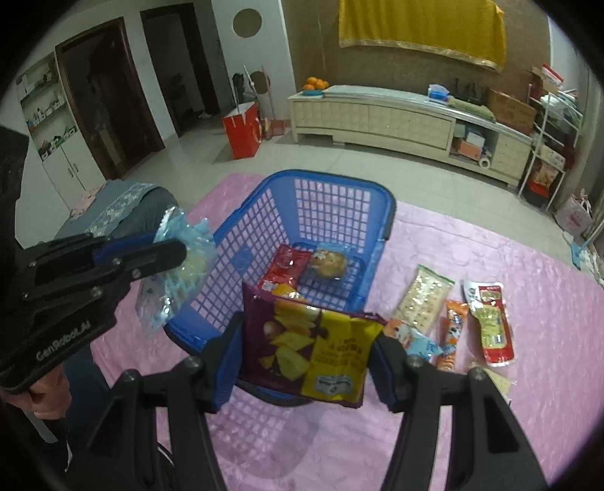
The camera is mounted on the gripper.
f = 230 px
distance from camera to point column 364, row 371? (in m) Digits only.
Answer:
0.09
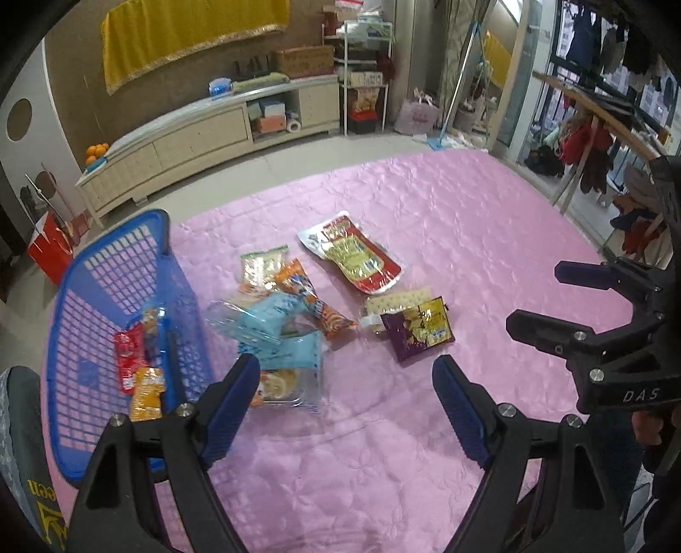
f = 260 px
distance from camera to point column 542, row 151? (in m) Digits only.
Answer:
1.30
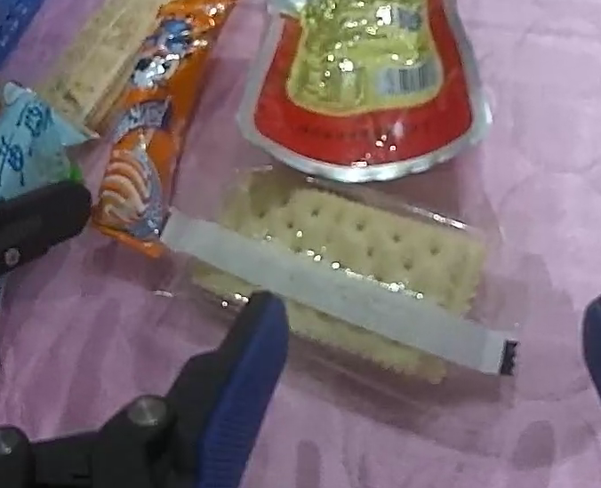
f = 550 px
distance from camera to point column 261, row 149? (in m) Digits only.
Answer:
0.17
